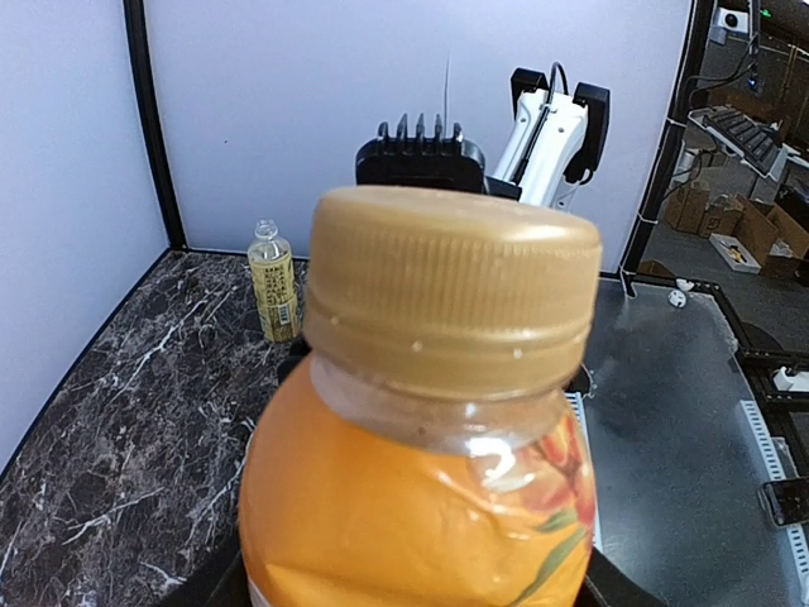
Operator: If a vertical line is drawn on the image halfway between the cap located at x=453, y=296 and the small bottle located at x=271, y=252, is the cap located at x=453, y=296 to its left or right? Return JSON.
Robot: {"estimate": "right"}
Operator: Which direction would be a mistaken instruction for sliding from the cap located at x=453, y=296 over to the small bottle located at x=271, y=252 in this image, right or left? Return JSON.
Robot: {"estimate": "right"}
